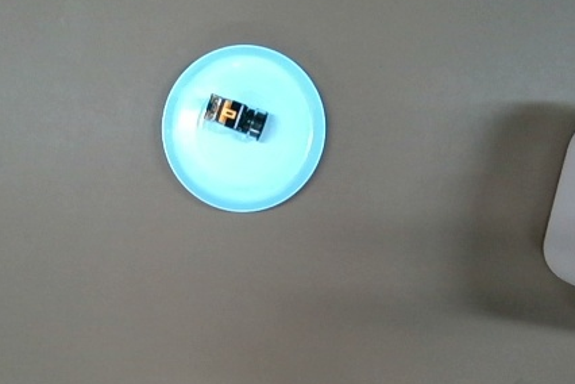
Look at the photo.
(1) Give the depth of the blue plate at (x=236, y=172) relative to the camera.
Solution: approximately 61.0 cm
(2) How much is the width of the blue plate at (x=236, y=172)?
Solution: approximately 18.4 cm
